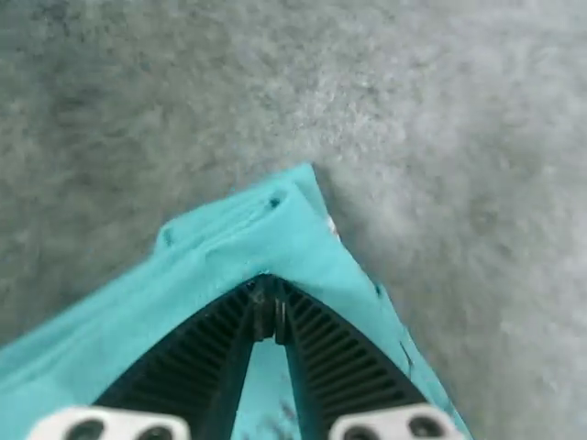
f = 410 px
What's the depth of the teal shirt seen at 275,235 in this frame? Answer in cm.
About 13.3 centimetres.
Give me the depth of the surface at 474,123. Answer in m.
About 0.151 metres.
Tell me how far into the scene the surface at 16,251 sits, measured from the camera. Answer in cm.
About 13.6 centimetres.
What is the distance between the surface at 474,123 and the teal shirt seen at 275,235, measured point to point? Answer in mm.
About 84 millimetres.
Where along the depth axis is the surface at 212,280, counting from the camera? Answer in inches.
About 5.3 inches.
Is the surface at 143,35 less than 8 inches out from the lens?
Yes.
